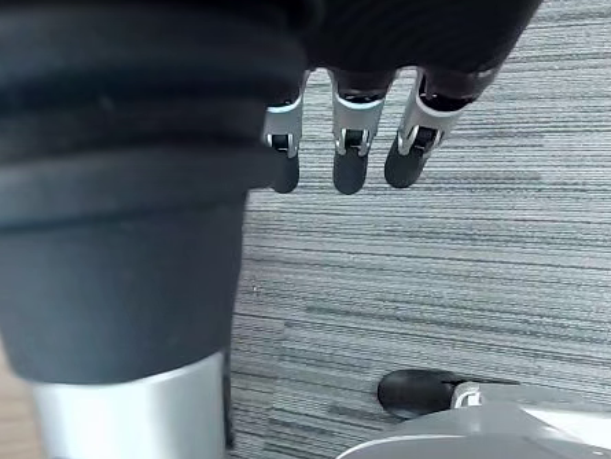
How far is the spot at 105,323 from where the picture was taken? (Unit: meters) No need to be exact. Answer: 0.05 meters.
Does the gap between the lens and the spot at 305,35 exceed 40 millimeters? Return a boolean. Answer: True
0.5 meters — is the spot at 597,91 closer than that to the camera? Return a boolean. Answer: False
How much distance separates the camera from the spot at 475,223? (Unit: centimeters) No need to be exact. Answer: 61 centimeters.
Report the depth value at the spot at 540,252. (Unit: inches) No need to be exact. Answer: 23 inches.
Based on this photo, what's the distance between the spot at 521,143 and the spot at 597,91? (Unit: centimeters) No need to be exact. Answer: 13 centimeters.
